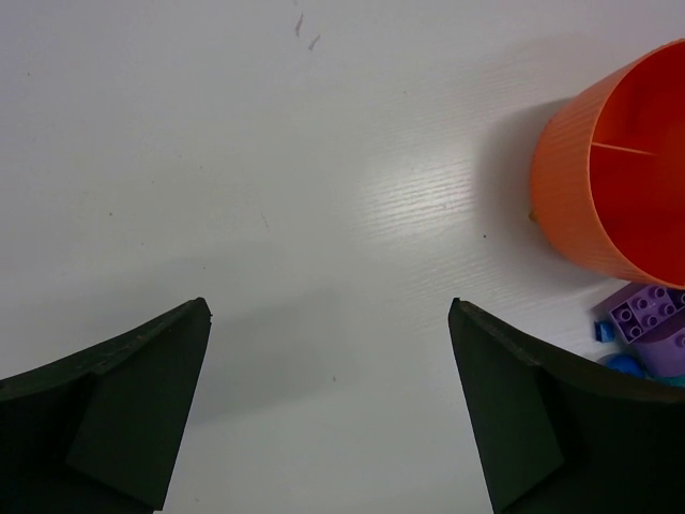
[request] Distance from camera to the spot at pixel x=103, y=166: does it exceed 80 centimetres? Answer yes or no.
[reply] no
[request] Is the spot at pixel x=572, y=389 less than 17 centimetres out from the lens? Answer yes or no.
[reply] yes
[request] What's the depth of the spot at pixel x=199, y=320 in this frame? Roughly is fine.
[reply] Looks like 14 centimetres.
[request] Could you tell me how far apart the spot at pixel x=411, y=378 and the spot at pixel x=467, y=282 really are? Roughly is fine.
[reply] They're about 9 centimetres apart.
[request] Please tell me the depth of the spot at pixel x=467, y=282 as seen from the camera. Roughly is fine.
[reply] Looks like 33 centimetres.
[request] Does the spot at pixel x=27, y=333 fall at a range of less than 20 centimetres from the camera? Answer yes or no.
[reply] no
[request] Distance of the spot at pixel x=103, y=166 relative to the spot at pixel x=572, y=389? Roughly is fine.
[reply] Around 34 centimetres, point to point.
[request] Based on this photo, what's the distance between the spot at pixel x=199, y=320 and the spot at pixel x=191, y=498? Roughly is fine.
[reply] About 26 centimetres apart.
